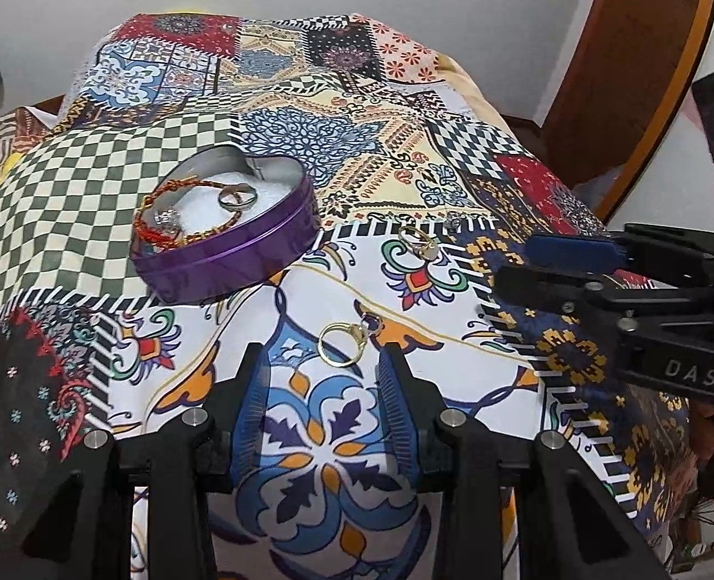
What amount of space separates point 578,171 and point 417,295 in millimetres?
2005

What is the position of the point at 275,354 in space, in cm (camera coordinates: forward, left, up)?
(13.2, 3.2, -2.6)

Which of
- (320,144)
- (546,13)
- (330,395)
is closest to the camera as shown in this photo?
(330,395)

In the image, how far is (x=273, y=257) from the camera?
15.8 cm

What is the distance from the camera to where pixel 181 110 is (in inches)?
12.27

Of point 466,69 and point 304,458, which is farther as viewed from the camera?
point 466,69

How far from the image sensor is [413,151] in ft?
0.823

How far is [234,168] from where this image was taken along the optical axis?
0.194 m

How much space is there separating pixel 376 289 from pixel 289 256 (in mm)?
45

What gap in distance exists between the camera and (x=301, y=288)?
0.505 feet

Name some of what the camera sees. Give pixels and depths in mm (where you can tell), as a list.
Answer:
- small stud (452, 224): 207 mm
- wooden door (646, 48)
- beaded bracelet (169, 219)
- purple heart-shaped tin (235, 248): 145 mm
- gold ring (340, 343)
- silver ring (235, 198)

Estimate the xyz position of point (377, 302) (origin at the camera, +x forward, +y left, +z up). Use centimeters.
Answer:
(15.8, -0.9, -0.6)

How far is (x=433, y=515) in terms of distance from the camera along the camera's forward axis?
0.089m

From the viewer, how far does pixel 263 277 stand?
0.532 ft

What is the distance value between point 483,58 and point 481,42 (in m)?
0.105

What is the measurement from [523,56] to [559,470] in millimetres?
2172

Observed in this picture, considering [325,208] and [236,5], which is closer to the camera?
[325,208]

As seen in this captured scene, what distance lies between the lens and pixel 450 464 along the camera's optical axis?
0.226ft
